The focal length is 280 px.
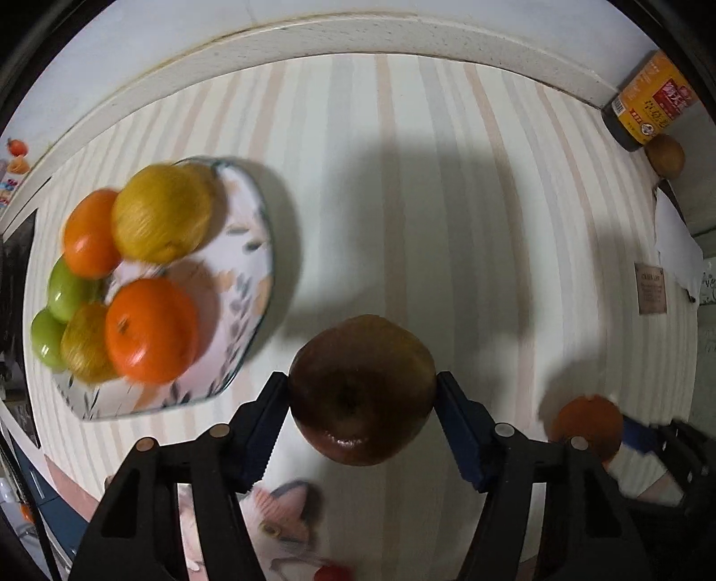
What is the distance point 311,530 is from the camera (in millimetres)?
141

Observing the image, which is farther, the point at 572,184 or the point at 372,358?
the point at 572,184

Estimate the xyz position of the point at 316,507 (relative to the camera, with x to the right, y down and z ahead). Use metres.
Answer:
(-0.029, 0.135, 0.143)

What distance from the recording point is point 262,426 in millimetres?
75

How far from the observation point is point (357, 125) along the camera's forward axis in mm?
165

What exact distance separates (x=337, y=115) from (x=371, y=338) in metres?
0.17

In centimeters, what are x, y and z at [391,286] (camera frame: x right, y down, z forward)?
(1.8, -1.0, 15.5)

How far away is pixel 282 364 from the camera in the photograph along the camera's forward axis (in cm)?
15.2

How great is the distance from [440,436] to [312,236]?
0.468 feet

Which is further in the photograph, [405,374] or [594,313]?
[594,313]

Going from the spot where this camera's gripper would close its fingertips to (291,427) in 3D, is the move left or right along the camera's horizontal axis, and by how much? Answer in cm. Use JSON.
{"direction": "left", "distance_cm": 4.0}

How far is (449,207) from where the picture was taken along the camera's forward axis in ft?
0.52

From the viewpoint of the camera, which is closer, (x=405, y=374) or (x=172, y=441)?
(x=405, y=374)

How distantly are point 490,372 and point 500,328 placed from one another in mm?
27

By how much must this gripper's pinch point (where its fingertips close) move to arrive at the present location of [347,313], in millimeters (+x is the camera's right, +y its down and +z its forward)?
(-7, -29, 23)

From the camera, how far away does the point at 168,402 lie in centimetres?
12.5

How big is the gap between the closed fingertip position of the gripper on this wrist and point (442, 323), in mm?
57

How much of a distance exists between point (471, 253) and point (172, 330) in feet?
0.56

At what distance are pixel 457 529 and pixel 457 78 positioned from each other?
36.3cm

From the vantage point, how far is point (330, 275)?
156mm

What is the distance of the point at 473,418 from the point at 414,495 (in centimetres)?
10.8

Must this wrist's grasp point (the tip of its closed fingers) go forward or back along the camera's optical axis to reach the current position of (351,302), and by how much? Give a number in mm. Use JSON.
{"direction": "forward", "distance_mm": 24}

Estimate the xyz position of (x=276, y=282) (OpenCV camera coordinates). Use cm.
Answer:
(-4.9, -1.2, 15.6)

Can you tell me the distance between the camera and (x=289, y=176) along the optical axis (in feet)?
0.53

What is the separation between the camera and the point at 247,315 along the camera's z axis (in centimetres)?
13.5
